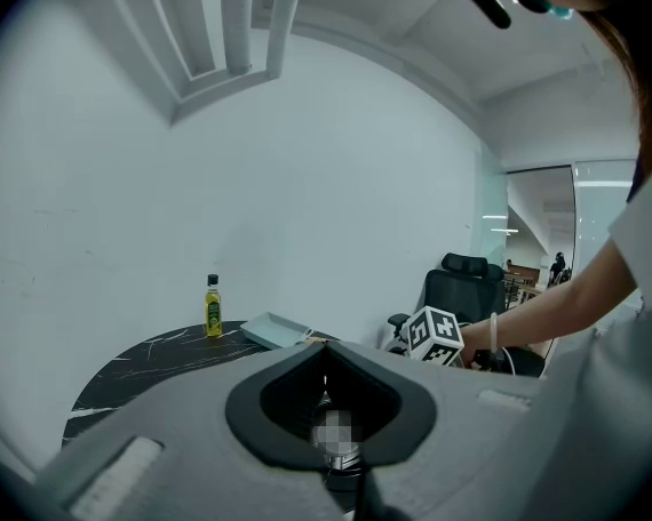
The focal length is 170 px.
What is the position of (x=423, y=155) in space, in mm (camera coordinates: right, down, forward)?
(759, -812, 1109)

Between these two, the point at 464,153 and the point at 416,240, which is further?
the point at 464,153

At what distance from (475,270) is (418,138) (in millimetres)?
1126

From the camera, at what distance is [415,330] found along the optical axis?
0.27m

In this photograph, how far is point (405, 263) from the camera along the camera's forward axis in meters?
1.17

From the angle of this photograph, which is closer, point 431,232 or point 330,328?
point 330,328

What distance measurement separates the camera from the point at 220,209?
2.505 ft

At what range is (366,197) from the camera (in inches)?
39.18

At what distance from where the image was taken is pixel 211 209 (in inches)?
29.44

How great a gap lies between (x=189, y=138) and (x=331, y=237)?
3.126 ft

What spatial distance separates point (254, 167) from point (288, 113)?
1.253 feet

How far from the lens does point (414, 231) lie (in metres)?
1.16

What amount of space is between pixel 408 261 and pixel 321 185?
79.9 cm

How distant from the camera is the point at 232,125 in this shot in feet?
2.31

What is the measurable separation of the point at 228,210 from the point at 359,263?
2.590 feet

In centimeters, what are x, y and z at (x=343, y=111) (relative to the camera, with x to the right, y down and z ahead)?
(10.9, -93.0, 86.9)

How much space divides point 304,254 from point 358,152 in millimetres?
699

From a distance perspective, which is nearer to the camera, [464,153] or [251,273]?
[251,273]

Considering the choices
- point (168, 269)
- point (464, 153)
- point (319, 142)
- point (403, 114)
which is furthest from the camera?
point (464, 153)

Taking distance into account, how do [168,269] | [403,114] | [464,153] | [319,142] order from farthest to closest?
[464,153] → [403,114] → [319,142] → [168,269]

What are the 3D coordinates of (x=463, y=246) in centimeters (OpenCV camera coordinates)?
(133.0, -13.4, 140.5)

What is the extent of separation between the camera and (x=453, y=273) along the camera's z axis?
3.963ft

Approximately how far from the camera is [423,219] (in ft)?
3.86
